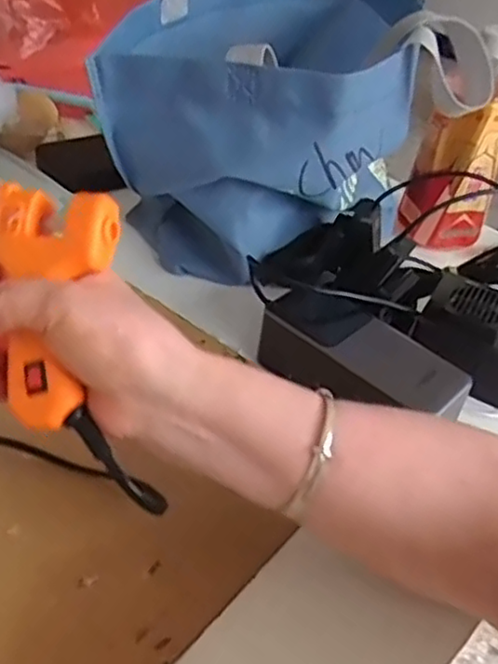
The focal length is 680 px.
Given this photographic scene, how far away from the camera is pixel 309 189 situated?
0.461 m

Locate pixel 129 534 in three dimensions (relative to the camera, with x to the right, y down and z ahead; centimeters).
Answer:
(-6.2, 10.4, 35.7)

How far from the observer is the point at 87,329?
0.980 ft

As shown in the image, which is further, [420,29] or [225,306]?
[225,306]

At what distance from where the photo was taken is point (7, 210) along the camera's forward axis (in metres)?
0.327

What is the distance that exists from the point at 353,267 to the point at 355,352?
0.128 metres

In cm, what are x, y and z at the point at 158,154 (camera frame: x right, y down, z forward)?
(-6.2, -12.3, 46.1)

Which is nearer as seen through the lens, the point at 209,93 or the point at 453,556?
the point at 453,556

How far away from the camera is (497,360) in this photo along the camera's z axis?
45.3 centimetres

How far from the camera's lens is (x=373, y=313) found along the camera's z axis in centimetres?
46.3

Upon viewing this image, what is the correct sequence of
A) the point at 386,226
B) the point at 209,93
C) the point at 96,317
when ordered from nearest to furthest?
the point at 96,317 < the point at 209,93 < the point at 386,226

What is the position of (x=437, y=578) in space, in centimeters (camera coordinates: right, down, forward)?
(8.6, 11.3, 32.2)

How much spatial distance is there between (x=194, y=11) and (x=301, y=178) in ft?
0.517

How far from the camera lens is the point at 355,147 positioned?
445 millimetres

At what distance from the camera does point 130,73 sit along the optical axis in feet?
1.371

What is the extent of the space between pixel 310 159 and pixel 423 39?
0.340 ft

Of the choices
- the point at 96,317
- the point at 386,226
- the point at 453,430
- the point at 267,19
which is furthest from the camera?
the point at 386,226

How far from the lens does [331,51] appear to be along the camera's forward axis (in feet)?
1.827

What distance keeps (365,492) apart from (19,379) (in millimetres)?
169

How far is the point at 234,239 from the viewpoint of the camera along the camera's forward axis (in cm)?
51.7

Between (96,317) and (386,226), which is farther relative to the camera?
(386,226)

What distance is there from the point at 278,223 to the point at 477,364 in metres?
0.174

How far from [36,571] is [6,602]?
0.019m
